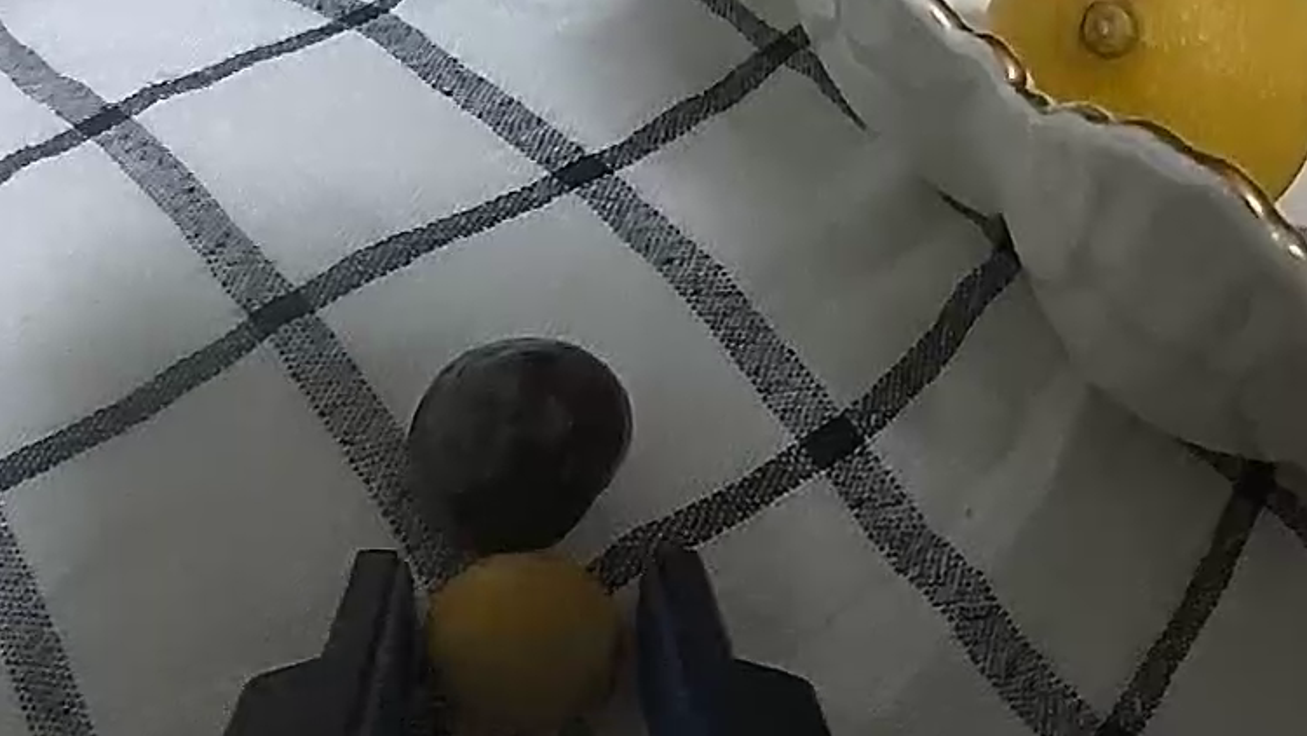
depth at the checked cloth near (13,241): 0.17 m
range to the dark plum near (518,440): 0.12 m
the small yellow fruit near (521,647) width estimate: 0.02 m
